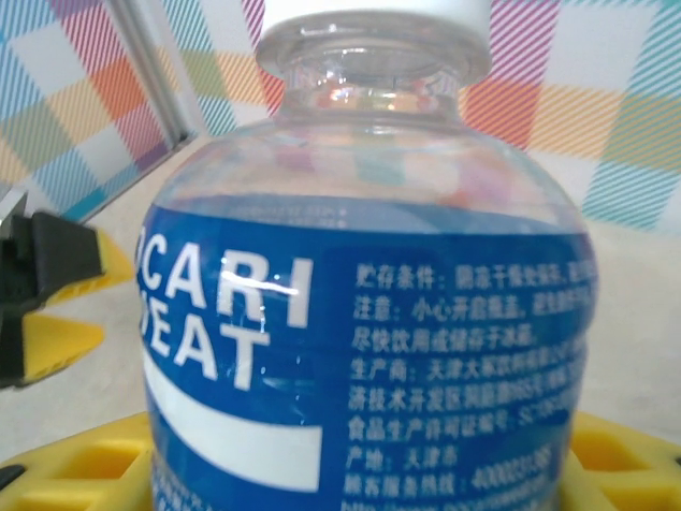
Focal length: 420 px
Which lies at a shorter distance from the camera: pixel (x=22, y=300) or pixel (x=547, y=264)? Pixel (x=547, y=264).
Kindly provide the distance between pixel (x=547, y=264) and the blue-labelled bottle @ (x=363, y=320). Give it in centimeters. 2.5 cm.
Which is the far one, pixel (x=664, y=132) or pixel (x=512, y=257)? Pixel (x=664, y=132).
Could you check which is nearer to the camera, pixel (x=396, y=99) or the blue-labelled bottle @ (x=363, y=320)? The blue-labelled bottle @ (x=363, y=320).
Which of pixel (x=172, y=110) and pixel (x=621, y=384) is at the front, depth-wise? Pixel (x=621, y=384).
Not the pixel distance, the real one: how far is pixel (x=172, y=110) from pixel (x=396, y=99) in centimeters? 90.6 cm.
